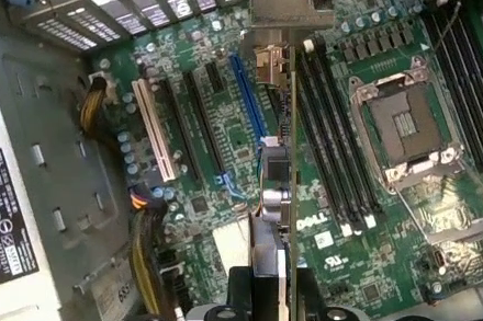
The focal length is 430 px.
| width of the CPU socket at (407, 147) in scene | 8 centimetres |
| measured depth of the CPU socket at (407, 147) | 35 centimetres |
